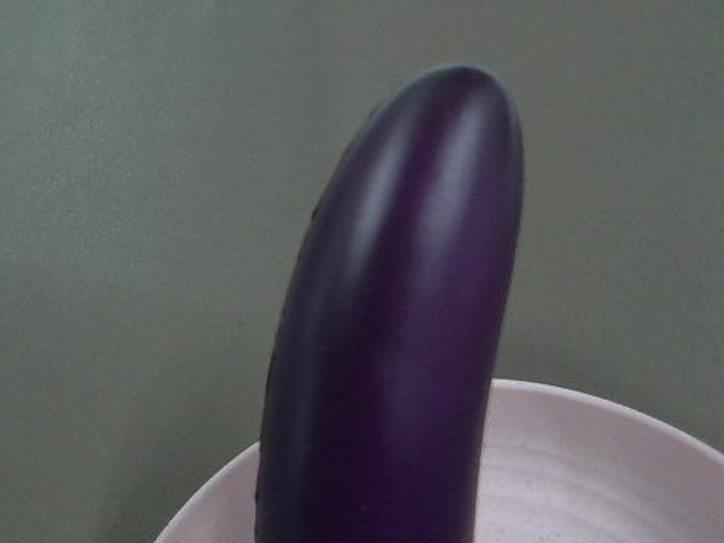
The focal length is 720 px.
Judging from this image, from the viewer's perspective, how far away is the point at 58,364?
0.264 m

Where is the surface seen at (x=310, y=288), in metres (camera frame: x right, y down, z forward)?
(-0.008, 0.003, 0.112)

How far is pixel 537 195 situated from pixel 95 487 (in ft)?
0.613

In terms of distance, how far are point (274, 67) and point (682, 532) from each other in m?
0.220

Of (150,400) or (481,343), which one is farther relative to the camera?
(150,400)

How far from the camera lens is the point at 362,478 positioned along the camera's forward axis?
0.105 metres

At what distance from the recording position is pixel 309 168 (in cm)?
27.9

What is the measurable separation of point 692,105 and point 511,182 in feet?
0.573

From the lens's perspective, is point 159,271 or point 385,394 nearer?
point 385,394

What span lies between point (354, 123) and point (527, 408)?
130 millimetres

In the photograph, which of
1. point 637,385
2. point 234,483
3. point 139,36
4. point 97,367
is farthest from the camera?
point 139,36

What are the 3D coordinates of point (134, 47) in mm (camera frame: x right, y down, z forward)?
(-99, -98, 311)

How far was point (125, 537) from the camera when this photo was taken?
24.0 cm

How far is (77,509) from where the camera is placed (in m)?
0.244

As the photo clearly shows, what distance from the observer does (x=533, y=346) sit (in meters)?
0.245

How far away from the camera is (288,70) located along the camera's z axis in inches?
11.64

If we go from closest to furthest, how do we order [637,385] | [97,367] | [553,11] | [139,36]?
[637,385], [97,367], [553,11], [139,36]

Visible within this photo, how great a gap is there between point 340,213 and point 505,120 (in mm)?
37

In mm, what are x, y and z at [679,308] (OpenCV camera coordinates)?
(103, 12, 244)

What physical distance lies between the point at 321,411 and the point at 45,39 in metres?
0.283

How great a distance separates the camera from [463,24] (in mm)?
292

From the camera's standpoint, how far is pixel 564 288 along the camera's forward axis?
0.250 meters
